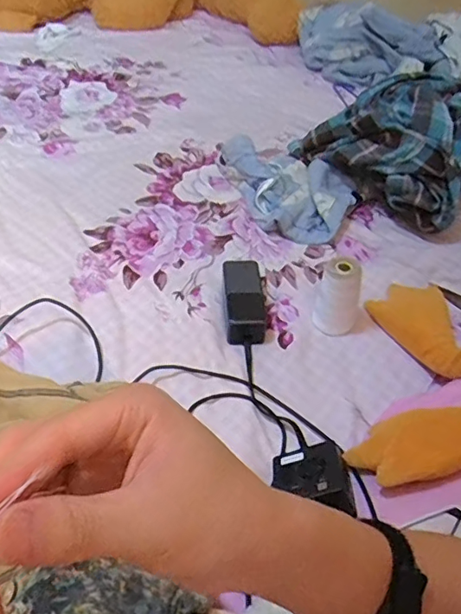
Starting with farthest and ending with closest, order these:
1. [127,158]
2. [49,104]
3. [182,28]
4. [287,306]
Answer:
[182,28], [49,104], [127,158], [287,306]

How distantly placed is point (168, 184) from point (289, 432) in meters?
0.567

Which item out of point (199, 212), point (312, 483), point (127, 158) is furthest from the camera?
point (127, 158)

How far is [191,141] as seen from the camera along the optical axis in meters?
1.090

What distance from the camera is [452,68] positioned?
1219mm

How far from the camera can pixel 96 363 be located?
2.240 ft

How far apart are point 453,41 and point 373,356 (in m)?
0.902

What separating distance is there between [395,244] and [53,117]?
76.0 cm

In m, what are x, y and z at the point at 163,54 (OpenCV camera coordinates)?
(-0.179, -0.679, 1.420)

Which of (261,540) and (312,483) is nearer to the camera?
(261,540)

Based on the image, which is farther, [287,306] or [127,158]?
[127,158]

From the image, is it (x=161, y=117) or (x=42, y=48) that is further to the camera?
(x=42, y=48)

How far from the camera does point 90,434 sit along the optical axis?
0.201 metres

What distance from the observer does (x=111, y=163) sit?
1.037 metres

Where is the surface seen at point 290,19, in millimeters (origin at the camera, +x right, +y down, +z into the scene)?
(157, -758, 1391)

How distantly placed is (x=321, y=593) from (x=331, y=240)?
701mm

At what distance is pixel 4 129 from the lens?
1079 millimetres

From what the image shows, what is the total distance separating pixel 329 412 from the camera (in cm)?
65.5

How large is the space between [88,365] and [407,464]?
0.400m

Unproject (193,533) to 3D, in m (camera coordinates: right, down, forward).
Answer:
(-0.014, 0.084, 0.196)

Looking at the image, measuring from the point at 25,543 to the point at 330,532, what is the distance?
0.145 m

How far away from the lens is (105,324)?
73.6cm

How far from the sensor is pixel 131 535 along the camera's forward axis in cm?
18.5
